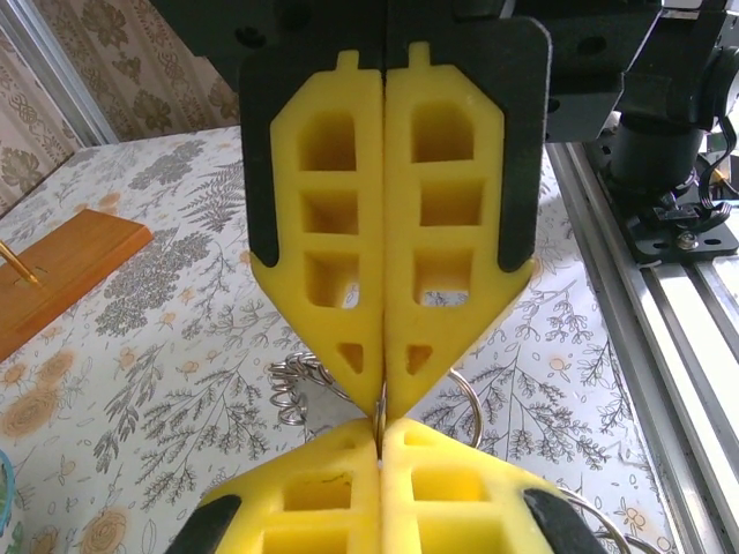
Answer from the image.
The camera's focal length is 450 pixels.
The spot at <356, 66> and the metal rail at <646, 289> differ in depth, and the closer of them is the spot at <356, 66>.
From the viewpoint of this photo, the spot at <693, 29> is two hundred eighty-one millimetres away.
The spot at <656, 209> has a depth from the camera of three hundred sixty-one millimetres.
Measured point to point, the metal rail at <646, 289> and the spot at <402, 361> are three hundred eleven millimetres apart.
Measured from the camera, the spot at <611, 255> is three hundred fifty-five millimetres away.
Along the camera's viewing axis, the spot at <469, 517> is fifty-eight millimetres out.
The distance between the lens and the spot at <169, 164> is six hundred twenty-six millimetres.
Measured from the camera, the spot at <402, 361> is eighty millimetres away.
